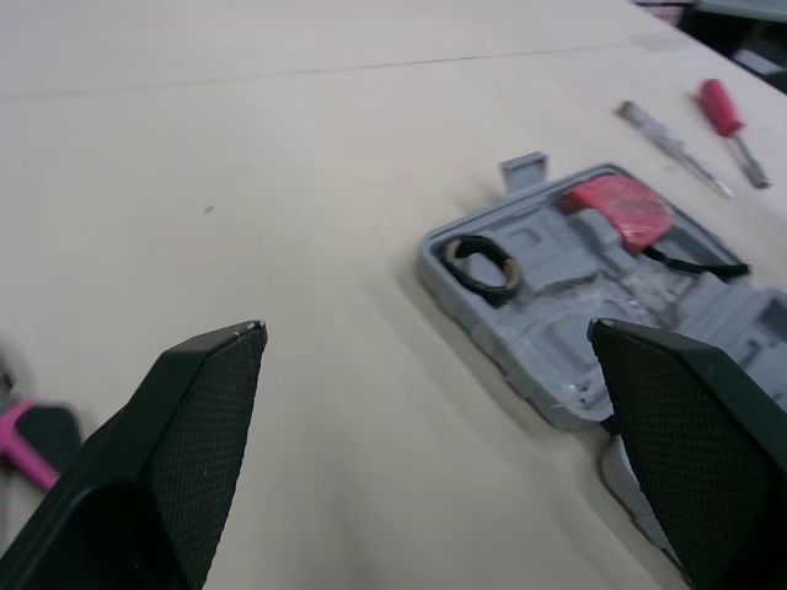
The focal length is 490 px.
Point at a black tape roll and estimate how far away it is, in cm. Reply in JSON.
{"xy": [460, 246], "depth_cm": 25.6}
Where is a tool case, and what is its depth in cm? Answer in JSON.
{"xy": [581, 275], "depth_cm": 26.6}
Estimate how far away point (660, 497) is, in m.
0.08
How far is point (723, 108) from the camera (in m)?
0.50
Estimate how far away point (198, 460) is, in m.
0.07
